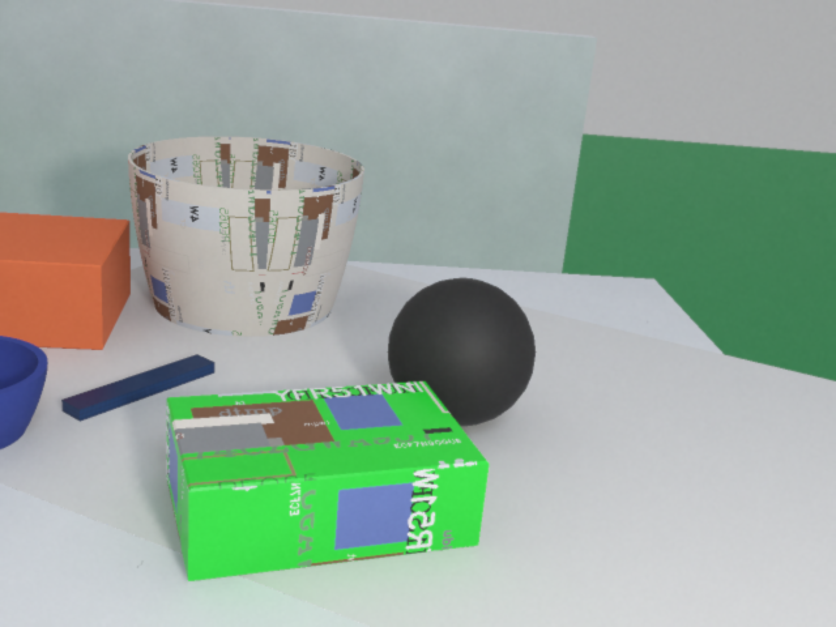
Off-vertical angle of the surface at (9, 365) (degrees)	16
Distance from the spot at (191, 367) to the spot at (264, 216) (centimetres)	8.3
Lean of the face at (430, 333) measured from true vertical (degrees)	29
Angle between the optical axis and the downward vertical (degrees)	69
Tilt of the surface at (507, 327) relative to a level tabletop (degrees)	50
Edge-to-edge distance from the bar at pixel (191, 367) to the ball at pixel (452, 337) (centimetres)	8.9
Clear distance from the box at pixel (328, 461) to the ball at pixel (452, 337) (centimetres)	0.9
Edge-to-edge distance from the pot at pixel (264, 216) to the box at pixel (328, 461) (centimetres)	12.9
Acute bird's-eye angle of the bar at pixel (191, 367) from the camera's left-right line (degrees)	52
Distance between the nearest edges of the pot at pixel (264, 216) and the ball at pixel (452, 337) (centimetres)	7.9
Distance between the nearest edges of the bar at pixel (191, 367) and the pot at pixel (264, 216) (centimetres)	3.8
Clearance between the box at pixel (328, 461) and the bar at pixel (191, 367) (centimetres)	6.2
